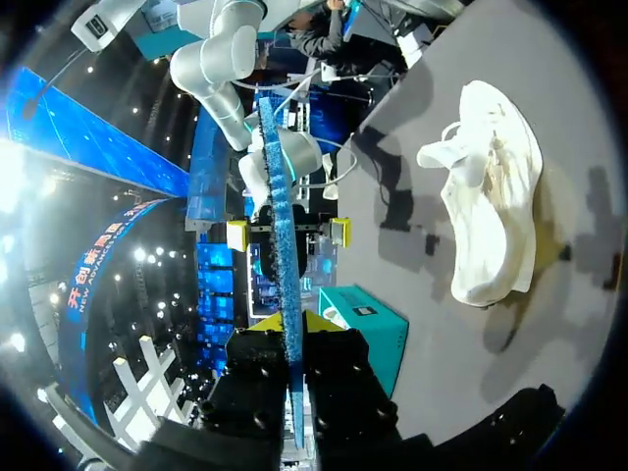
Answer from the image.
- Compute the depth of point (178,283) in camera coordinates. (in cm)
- 511.4cm
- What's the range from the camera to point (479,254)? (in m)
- 0.167m
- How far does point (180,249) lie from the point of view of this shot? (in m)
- 5.222m
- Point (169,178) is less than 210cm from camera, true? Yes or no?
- no
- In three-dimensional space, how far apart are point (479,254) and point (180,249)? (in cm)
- 639.1cm
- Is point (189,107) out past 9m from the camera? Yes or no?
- no
